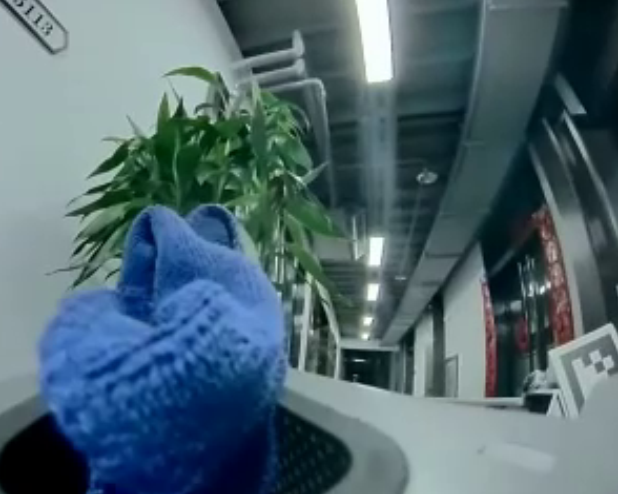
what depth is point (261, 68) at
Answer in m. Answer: 2.046 m
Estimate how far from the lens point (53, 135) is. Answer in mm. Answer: 593 mm
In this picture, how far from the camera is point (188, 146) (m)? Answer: 0.581 m
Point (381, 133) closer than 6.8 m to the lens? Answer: yes
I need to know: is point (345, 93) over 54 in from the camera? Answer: yes
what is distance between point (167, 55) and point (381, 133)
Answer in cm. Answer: 235.3 cm
